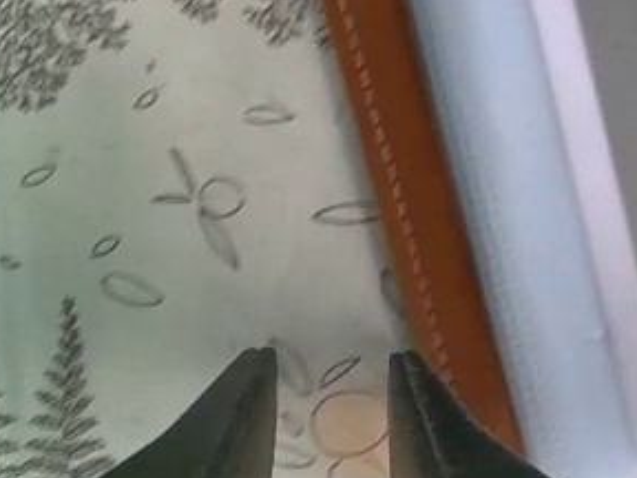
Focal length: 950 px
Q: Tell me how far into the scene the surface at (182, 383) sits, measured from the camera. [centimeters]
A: About 15.4 centimeters from the camera.
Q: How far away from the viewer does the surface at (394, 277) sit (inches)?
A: Its depth is about 6.0 inches.
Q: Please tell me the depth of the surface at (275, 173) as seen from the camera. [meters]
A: It's about 0.151 meters away.
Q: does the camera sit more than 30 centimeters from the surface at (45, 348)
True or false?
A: False
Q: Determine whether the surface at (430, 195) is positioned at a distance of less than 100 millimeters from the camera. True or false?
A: False
